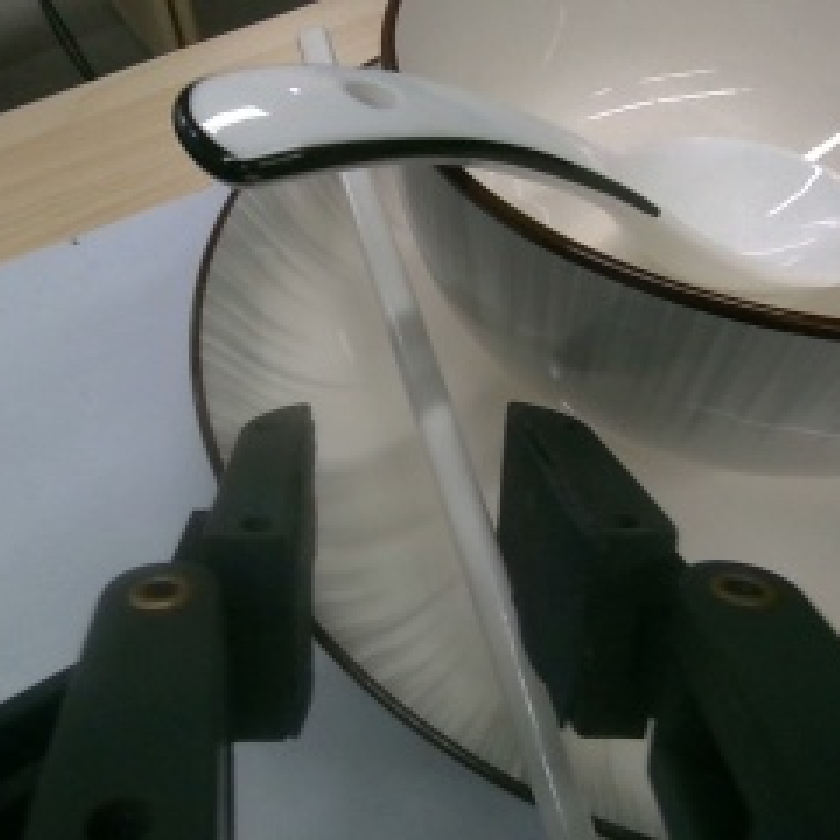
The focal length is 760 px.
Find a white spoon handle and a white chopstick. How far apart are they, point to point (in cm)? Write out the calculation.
White spoon handle: pixel (271, 120), depth ~ 7.9 cm
White chopstick: pixel (530, 705), depth ~ 8.7 cm
Difference across the image ~ 7.0 cm
Depth difference = 8.7 - 7.9 = 0.8 cm
Distance = sqrt(difference across the image**2 + depth difference**2) = sqrt(7.0**2 + 0.8**2) = 7.0 cm
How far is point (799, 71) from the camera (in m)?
0.143
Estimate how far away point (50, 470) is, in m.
0.159
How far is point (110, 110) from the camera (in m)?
0.263
